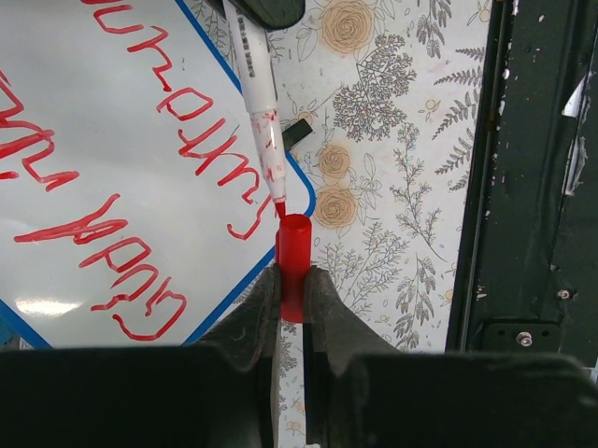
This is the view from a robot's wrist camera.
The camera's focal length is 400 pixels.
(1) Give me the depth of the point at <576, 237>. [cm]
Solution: 34.3cm.
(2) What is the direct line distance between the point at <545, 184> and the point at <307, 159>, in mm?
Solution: 203mm.
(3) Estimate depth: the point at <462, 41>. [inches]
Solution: 12.1in.
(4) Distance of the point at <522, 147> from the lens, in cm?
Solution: 32.7cm.
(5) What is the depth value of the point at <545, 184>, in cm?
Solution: 33.5cm.
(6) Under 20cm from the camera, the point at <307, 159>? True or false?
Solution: False.
